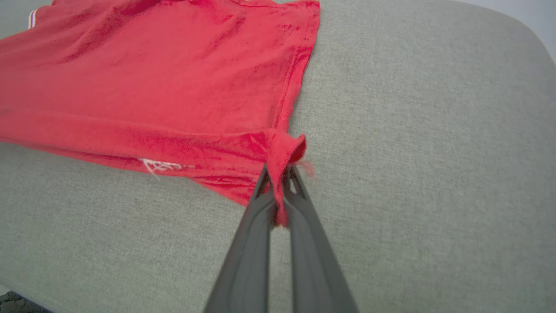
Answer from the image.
Prompt: Tell me how far into the scene the spot at (x=142, y=220) sits, measured from the camera.
Response: roughly 17.8 cm

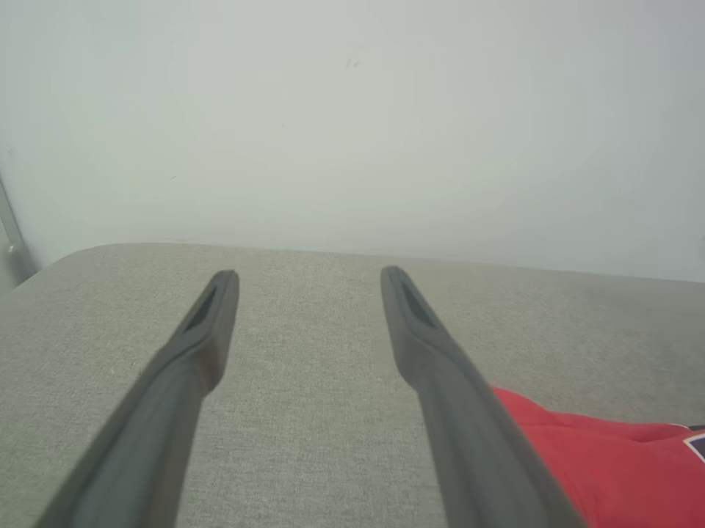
Prompt: Tell me how far into the scene the spot at (x=568, y=87) sits, measured from the camera.
Response: roughly 60.0 cm

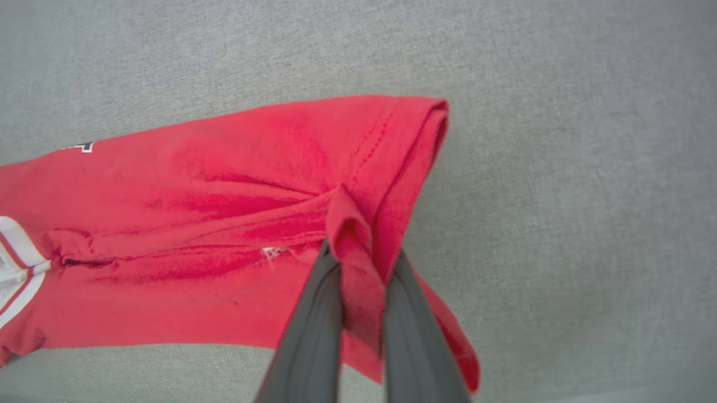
Prompt: Tell me how far into the scene the spot at (x=175, y=87) sits, measured from the camera.
Response: roughly 19.8 cm

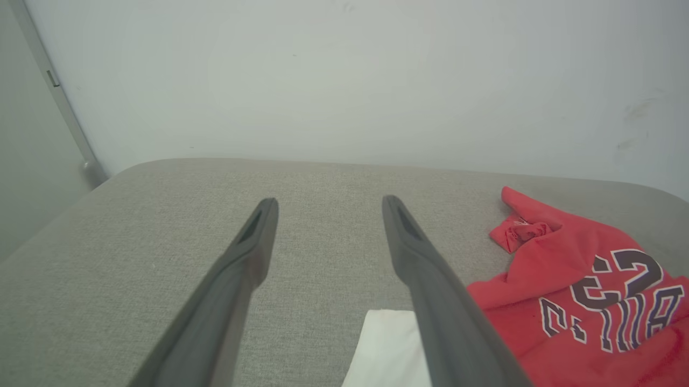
Prompt: Tell me how far into the scene the spot at (x=349, y=289) sits, measured from the camera.
Response: roughly 26.0 cm

